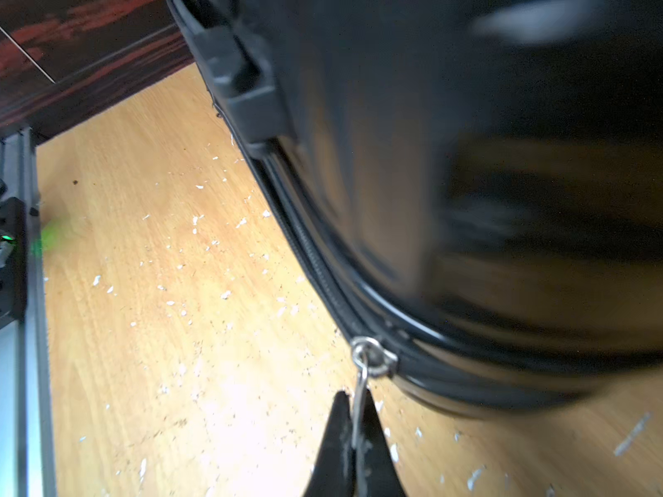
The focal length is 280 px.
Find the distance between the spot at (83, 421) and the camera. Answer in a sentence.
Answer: The camera's distance to the spot at (83, 421) comes out to 222 mm.
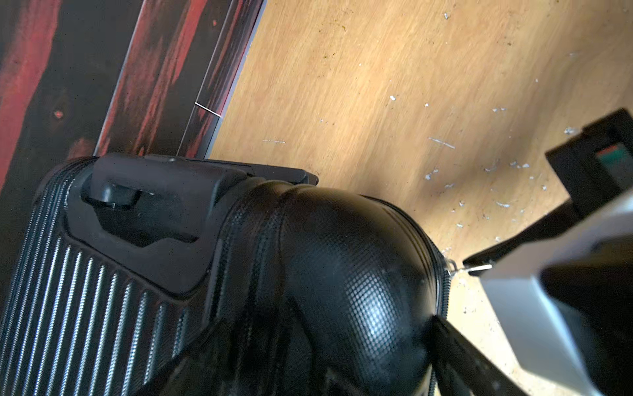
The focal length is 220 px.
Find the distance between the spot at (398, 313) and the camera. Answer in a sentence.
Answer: The camera's distance to the spot at (398, 313) comes out to 78 mm.
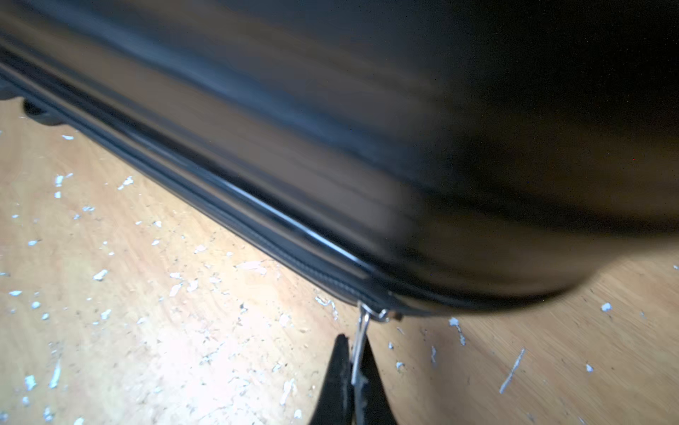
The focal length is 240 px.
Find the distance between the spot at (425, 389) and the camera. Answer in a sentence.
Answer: The camera's distance to the spot at (425, 389) comes out to 145 mm.
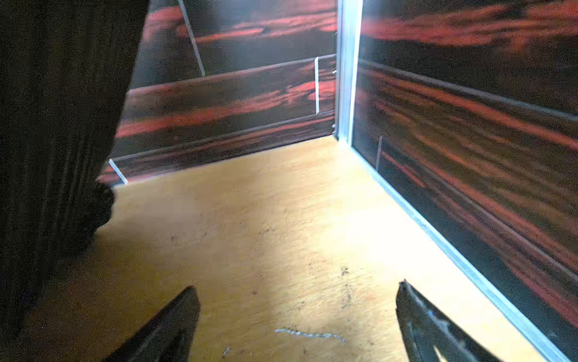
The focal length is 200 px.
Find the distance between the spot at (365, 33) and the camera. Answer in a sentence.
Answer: The camera's distance to the spot at (365, 33) comes out to 362 mm.
